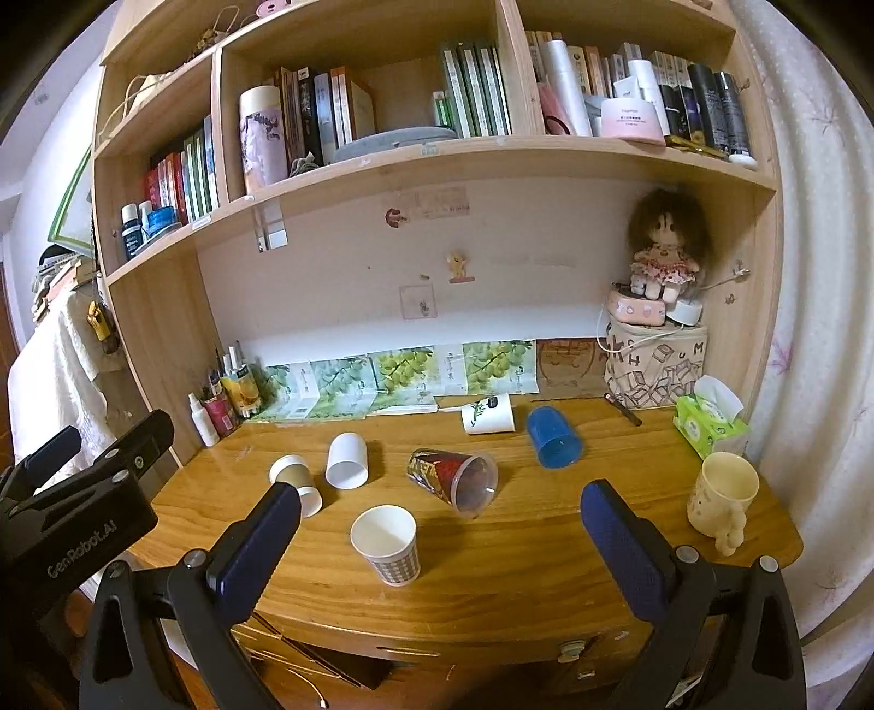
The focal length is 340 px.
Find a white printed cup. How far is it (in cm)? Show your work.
Location: (488, 414)
Edges: (462, 420), (512, 412)
Span in pixels = sqrt((512 - 462)^2 + (420 - 412)^2) = 51 px
Real span: about 8.6 cm
Distance from the camera = focal length * real span / span in pixels = 340 * 8.6 / 51 = 57.3 cm
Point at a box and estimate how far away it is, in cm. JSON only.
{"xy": [653, 333], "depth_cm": 51.0}
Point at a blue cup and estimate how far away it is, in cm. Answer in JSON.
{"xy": [553, 437], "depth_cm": 47.3}
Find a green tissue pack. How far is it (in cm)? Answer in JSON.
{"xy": [707, 417], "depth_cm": 42.0}
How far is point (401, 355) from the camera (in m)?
0.736
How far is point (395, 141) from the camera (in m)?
0.329
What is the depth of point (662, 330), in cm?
50.6
